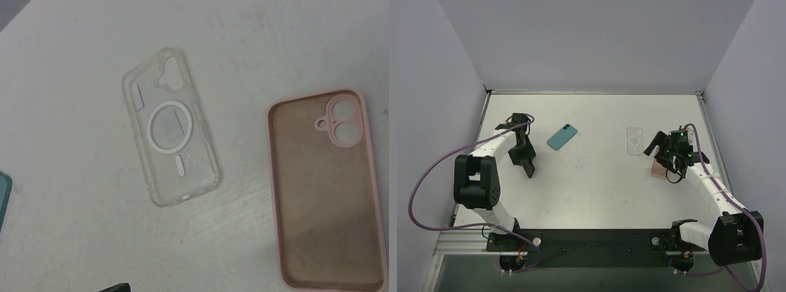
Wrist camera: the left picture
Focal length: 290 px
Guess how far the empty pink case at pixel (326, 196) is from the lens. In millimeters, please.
The camera is separated from the empty pink case at pixel (326, 196) by 211 millimeters.
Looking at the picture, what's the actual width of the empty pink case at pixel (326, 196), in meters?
Width-wise, the empty pink case at pixel (326, 196) comes in at 0.074 meters.
